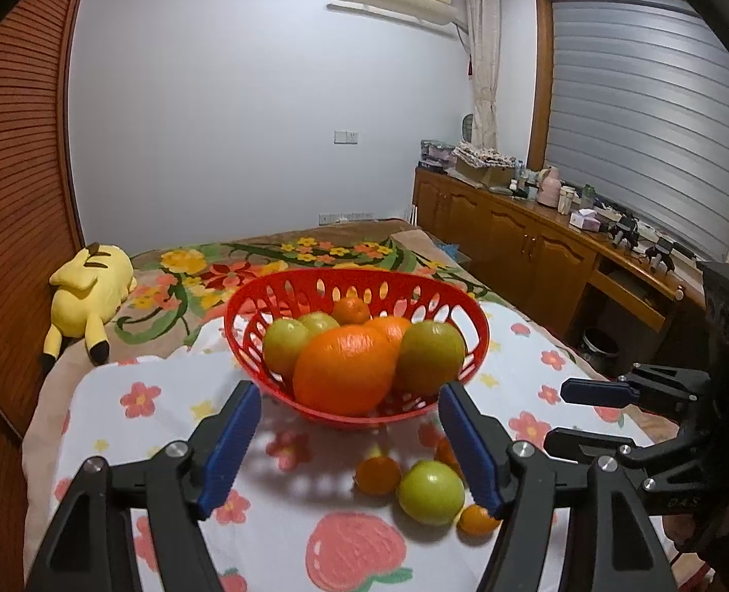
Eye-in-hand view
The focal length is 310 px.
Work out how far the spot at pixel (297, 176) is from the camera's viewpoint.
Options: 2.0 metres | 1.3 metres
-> 2.0 metres
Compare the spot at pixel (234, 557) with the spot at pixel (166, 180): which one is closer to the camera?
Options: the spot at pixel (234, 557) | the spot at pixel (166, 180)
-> the spot at pixel (234, 557)
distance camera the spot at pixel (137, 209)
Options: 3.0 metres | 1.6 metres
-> 1.6 metres
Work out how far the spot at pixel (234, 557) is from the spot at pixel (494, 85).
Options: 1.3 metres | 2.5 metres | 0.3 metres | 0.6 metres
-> 2.5 metres
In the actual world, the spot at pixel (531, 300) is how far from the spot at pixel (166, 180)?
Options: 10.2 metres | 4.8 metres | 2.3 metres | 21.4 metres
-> 2.3 metres
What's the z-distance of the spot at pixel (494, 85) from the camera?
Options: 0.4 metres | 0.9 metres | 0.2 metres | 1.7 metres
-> 1.7 metres
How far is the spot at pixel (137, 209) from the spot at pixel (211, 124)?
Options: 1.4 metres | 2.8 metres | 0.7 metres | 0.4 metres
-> 0.7 metres
